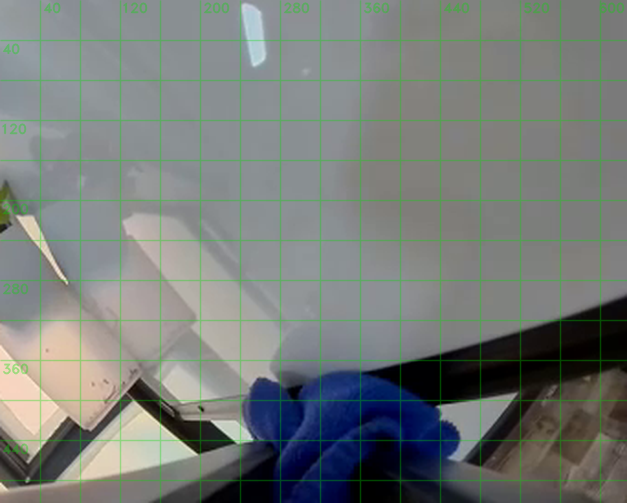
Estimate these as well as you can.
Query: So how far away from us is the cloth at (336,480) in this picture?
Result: 69 mm
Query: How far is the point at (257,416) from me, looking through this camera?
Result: 94 mm
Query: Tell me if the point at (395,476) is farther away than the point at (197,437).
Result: No
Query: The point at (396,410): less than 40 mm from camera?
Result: No
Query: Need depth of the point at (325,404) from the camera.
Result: 83 mm
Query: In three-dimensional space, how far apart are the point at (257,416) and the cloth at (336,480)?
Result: 39 mm
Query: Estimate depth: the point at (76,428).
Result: 553 mm
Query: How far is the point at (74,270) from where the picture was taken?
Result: 164 mm
